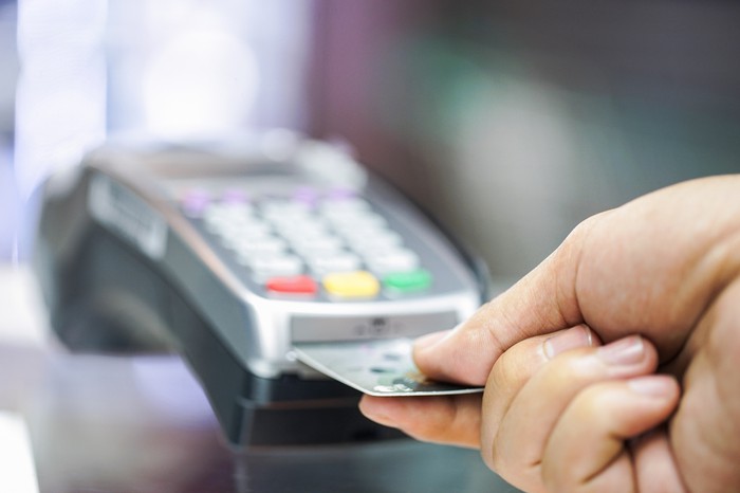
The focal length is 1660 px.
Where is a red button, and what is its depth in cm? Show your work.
Location: (292, 285)
Edges: (265, 285), (317, 286)
Apparent span = √((317 − 265)² + (286 − 285)²) = 52 px
Physical span ≈ 1.7 cm
Distance from the camera = focal length × physical span ÷ apparent span = 1660 × 1.7 ÷ 52 = 54.3 cm
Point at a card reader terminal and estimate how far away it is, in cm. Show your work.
Location: (246, 272)
Edges: (40, 234), (472, 310)
Apparent span = √((472 − 40)² + (310 − 234)²) = 439 px
Physical span ≈ 15.8 cm
Distance from the camera = focal length × physical span ÷ apparent span = 1660 × 15.8 ÷ 439 = 59.7 cm
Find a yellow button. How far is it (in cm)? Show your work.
Location: (351, 285)
Edges: (324, 282), (380, 286)
Apparent span = √((380 − 324)² + (286 − 282)²) = 56 px
Physical span ≈ 1.9 cm
Distance from the camera = focal length × physical span ÷ apparent span = 1660 × 1.9 ÷ 56 = 56.3 cm
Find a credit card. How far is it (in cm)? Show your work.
Location: (375, 368)
Edges: (293, 347), (479, 391)
Apparent span = √((479 − 293)² + (391 − 347)²) = 191 px
Physical span ≈ 5.9 cm
Distance from the camera = focal length × physical span ÷ apparent span = 1660 × 5.9 ÷ 191 = 51.3 cm
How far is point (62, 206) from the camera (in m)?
0.693
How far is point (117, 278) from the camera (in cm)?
64.6
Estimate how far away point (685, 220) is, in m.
0.428
